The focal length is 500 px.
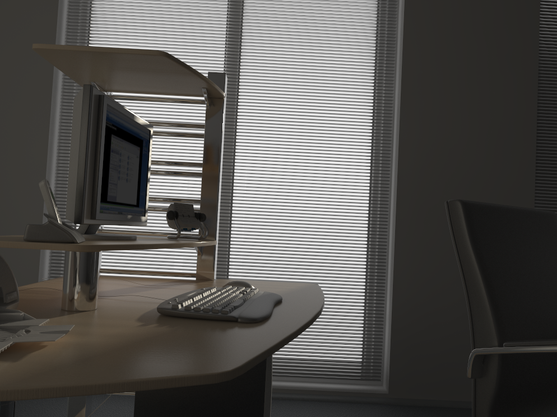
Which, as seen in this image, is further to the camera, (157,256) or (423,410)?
(157,256)

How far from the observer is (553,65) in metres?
2.98

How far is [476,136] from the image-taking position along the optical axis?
2.87 meters

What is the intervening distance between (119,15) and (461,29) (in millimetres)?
2016

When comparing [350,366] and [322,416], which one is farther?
[350,366]

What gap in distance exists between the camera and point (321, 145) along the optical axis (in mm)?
3042

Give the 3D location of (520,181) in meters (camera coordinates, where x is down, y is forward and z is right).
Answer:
(-0.16, 2.87, 1.40)

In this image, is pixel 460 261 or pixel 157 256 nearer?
pixel 460 261

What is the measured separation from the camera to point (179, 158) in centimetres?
302

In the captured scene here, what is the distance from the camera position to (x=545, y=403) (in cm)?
128

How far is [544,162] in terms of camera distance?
295 centimetres

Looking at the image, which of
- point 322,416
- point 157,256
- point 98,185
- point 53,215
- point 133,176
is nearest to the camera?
point 53,215

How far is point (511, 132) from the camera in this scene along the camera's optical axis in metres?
2.88

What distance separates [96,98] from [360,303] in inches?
83.3

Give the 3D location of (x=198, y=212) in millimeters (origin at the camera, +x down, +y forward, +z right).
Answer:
(16, 1999, -321)

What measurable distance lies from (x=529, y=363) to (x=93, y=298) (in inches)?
41.6

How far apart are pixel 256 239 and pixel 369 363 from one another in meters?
1.00

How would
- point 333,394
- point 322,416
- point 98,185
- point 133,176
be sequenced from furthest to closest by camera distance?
point 333,394 > point 322,416 > point 133,176 > point 98,185

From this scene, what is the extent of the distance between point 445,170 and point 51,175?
2.28 m

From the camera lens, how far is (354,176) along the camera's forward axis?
304 cm

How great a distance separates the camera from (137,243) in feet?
4.45

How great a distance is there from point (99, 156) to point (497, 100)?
2379mm

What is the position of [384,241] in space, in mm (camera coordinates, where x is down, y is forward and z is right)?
(193, 2907, 621)
